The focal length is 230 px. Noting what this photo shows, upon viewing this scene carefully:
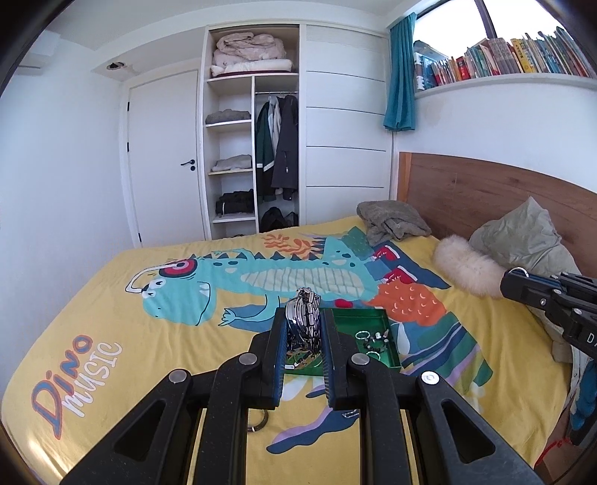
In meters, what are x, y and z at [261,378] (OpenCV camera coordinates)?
(-0.016, 0.045, 0.075)

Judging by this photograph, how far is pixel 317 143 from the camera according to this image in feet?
4.989

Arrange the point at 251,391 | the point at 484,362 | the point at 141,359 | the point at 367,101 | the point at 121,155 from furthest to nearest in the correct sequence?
1. the point at 121,155
2. the point at 367,101
3. the point at 141,359
4. the point at 484,362
5. the point at 251,391

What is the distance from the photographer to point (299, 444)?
0.320 m

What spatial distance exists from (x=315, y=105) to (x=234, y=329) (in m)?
1.534

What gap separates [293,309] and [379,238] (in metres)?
0.967

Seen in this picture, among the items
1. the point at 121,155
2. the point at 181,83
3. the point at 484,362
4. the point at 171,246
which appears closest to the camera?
the point at 484,362

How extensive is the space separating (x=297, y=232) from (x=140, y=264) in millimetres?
916

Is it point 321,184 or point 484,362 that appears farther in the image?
point 321,184

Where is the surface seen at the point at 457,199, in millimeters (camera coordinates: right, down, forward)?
(778, -279, 951)

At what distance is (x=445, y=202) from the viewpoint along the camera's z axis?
1054 millimetres

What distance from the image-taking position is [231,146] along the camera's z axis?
1921 mm

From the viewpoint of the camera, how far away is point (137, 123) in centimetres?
162.8

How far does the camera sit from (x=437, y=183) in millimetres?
1098

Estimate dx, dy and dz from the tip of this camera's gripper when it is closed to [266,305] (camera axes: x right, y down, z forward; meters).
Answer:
(-0.118, 0.129, 0.583)

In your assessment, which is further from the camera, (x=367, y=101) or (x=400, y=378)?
(x=367, y=101)

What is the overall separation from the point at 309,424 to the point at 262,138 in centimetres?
172.1

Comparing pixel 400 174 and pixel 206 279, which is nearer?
pixel 206 279

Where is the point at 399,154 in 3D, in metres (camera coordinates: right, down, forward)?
(0.677, -0.707, 1.418)

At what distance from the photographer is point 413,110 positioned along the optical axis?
1.179 metres

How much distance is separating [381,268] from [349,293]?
8.44 inches

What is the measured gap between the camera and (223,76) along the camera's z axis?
1.278 m

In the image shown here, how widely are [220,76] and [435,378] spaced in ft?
6.504

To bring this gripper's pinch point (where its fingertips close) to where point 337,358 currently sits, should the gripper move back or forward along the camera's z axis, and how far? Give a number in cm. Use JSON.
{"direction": "back", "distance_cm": 4.9}

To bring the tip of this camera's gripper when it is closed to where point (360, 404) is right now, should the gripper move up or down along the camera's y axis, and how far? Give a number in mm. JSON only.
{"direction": "down", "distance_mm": 18}

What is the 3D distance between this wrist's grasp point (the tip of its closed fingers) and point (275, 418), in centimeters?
38.9

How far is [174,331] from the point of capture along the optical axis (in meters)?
0.567
